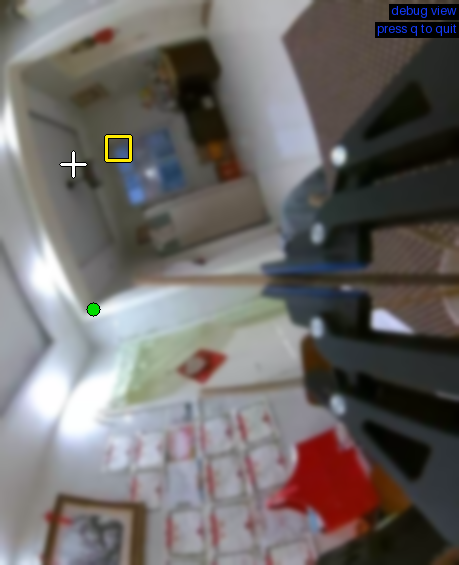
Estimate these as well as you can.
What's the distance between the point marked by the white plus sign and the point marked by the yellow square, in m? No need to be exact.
1.0

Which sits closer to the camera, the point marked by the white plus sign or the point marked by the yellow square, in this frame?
point marked by the white plus sign

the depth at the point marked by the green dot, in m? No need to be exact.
2.2

